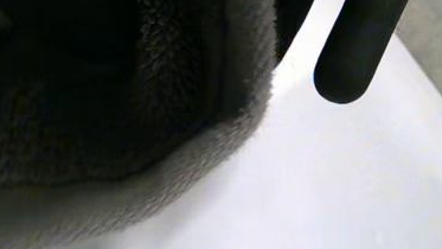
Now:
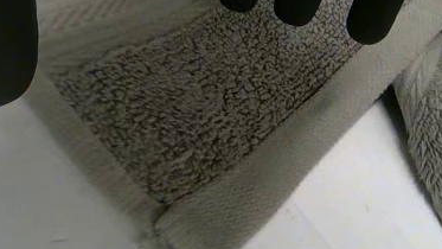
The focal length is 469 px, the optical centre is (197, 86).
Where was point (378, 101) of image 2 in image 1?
hidden
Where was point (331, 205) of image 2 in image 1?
out of view
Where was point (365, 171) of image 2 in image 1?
out of view
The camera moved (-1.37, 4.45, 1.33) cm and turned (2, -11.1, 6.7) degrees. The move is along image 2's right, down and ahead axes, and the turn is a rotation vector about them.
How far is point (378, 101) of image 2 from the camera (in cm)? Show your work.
Same point in image 1: hidden, so can't triangulate
Depth by eye ≈ 19.9 cm
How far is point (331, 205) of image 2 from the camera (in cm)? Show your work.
Same point in image 1: out of view, so can't triangulate
Depth by eye ≈ 15.4 cm
